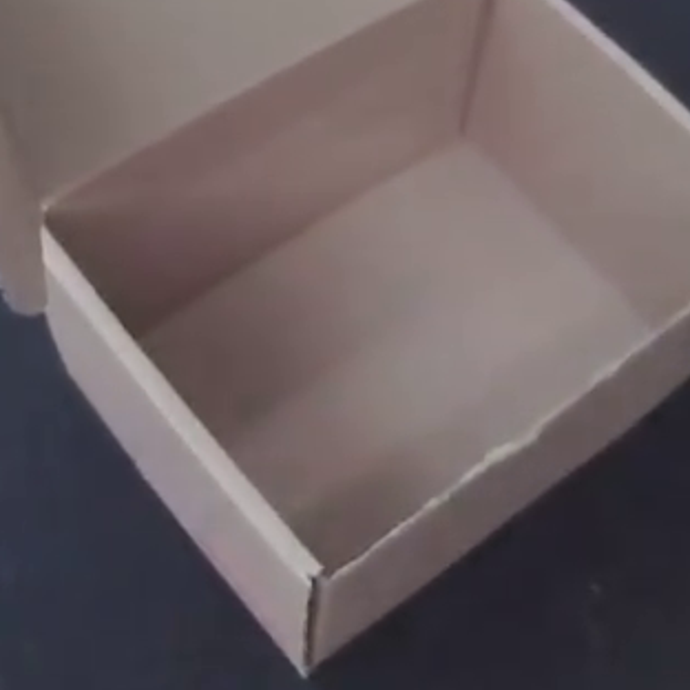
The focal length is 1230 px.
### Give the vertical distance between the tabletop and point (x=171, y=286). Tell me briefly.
Its height is 18 mm.

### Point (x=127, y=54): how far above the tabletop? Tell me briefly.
Its height is 110 mm.

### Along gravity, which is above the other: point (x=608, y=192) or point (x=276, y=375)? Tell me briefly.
Point (x=608, y=192) is higher.

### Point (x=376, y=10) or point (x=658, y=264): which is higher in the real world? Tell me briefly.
Point (x=376, y=10) is higher.

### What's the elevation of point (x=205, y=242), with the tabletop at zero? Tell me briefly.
It's 29 mm up.

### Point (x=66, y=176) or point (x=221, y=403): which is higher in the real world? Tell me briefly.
Point (x=66, y=176) is higher.

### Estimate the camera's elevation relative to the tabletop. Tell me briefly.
It's 345 mm up.

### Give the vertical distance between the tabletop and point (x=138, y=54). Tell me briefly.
Its height is 108 mm.

